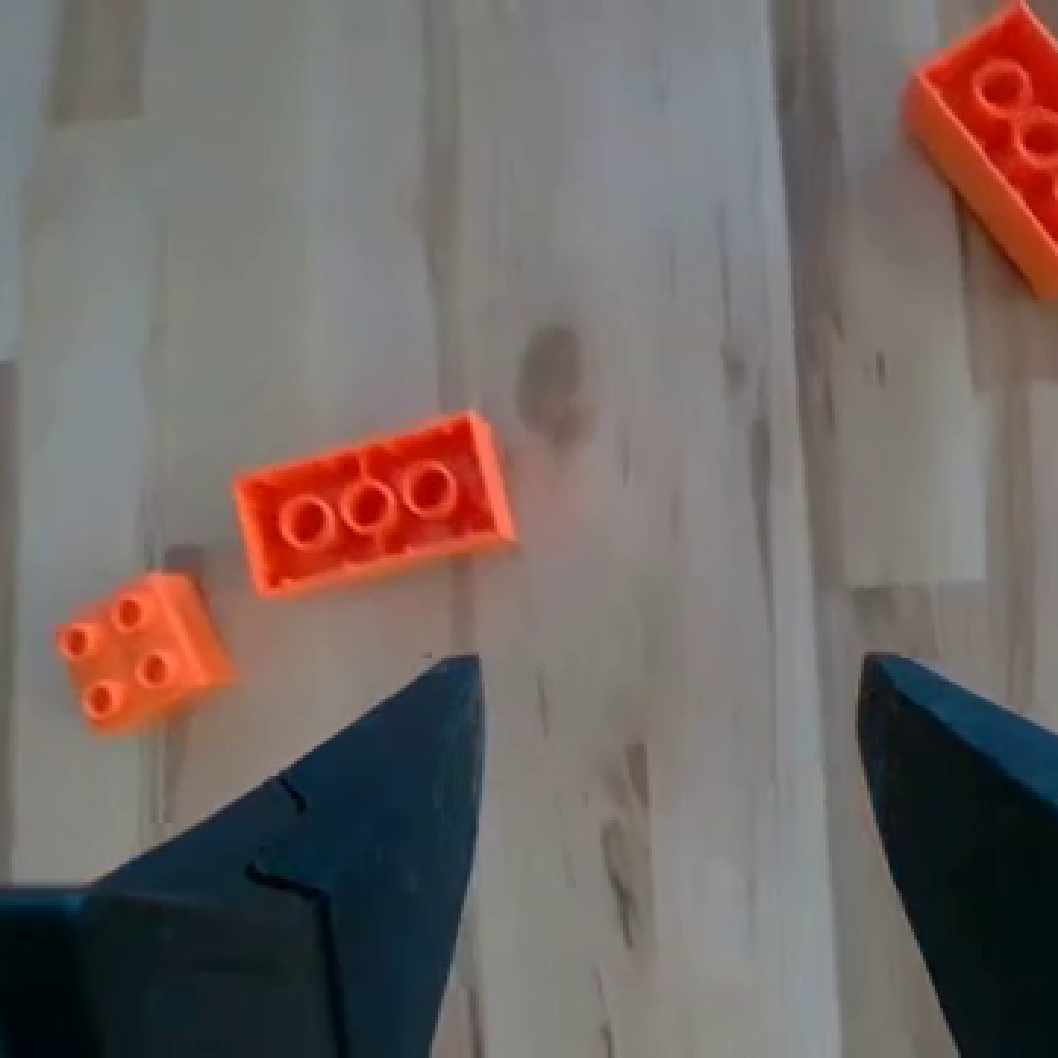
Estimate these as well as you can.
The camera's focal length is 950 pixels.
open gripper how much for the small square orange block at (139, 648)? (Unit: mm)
~36 mm

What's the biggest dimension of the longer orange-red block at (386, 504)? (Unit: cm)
~6.7 cm

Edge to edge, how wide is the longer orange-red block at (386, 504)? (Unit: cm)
~3.3 cm

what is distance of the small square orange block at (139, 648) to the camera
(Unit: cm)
~24.1 cm

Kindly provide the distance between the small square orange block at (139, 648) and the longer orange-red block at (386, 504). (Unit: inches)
~2.9 in

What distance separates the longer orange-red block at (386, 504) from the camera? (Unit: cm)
~24.4 cm

